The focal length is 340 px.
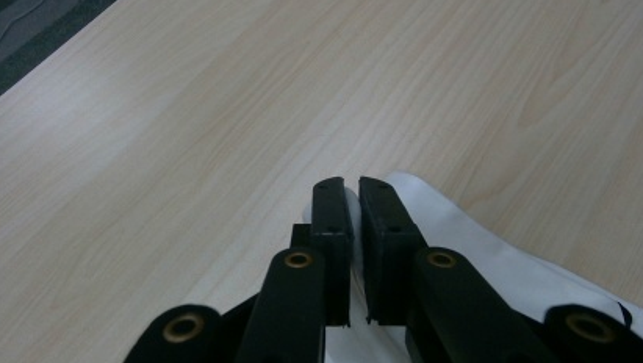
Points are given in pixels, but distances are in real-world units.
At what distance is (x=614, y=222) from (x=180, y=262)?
0.28 m

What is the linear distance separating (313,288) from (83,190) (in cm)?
24.9

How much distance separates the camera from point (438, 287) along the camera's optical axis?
61mm

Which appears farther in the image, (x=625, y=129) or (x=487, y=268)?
(x=625, y=129)

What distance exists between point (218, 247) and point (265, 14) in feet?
0.66

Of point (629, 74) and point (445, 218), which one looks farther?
point (629, 74)

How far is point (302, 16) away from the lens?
0.29 m

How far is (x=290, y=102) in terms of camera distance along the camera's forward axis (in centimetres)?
26.0

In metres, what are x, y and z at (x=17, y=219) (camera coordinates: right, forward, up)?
(-0.214, 0.238, -0.027)

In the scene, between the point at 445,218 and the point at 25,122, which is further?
the point at 25,122

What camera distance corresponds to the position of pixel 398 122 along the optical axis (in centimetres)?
24.9

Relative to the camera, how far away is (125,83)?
0.897ft

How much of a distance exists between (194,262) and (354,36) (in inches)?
8.37

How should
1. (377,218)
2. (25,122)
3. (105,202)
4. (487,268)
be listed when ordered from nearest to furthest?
1. (377,218)
2. (487,268)
3. (105,202)
4. (25,122)

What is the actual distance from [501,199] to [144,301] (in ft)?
0.79

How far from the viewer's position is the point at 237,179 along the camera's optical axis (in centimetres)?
24.0

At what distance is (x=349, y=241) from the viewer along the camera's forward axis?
79mm

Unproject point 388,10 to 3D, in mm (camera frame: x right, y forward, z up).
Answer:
(58, 288, 147)

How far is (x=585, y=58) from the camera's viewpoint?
26.3cm

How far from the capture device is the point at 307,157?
24.3cm

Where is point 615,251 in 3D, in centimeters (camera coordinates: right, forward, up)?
(18.5, 21.1, -4.4)

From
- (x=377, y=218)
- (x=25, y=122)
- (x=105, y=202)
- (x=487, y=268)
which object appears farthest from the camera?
(x=25, y=122)

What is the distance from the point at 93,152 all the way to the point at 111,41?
0.348 ft
